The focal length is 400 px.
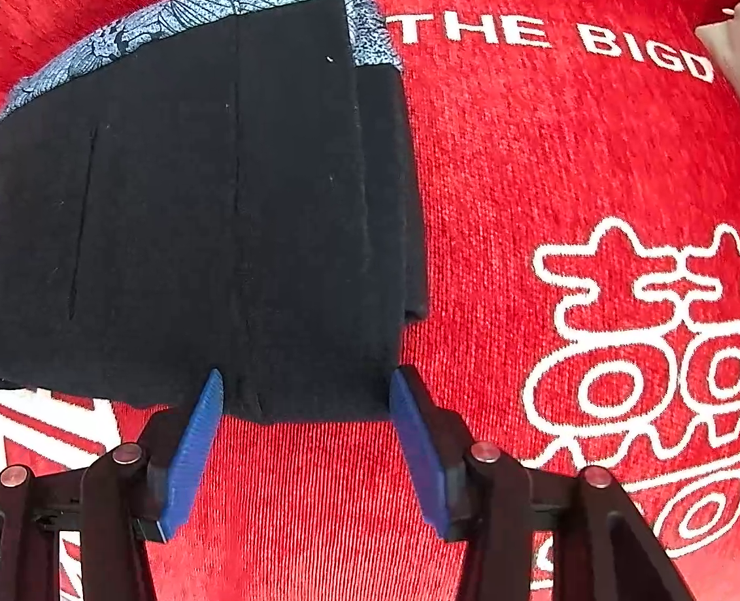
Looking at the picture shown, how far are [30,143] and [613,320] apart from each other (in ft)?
1.017

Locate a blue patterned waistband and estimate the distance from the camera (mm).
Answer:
(198, 4), 130 mm

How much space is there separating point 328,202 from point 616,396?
14.6 centimetres

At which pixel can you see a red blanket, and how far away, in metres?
(542, 157), 0.170 metres

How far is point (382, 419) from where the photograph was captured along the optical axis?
0.133 meters

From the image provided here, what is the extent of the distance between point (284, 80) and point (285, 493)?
0.170m

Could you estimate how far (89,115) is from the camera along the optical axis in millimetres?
146

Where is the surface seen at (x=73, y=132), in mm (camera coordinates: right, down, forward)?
(-145, -83, 147)

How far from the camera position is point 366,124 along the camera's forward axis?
136 millimetres

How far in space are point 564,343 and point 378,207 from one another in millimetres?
98

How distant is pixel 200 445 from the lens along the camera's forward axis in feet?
0.290

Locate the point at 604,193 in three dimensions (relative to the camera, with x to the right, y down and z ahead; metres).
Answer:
(0.114, -0.048, 0.164)

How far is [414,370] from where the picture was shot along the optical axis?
116mm

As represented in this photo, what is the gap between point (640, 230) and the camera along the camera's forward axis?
0.159m

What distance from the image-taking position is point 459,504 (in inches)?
2.81

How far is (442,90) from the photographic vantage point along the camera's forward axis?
0.595 ft

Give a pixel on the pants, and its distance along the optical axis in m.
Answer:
(198, 221), 0.133 m
